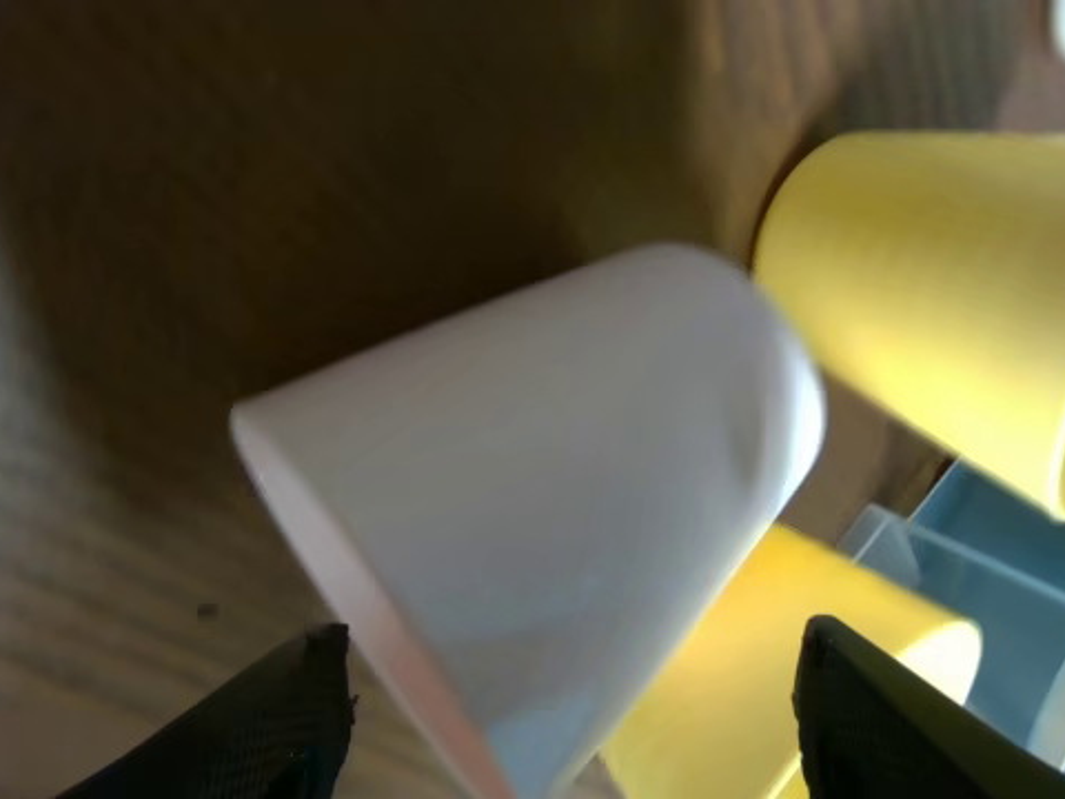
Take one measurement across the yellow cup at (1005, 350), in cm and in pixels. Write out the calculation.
Actual size: about 7.0 cm
Edge pixels: (1001, 483), (1012, 136)
Apparent size = sqrt((1012 - 1001)^2 + (483 - 136)^2) = 347 px
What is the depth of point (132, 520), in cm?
12.3
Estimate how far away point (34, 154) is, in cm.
9.6
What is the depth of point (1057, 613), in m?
0.246
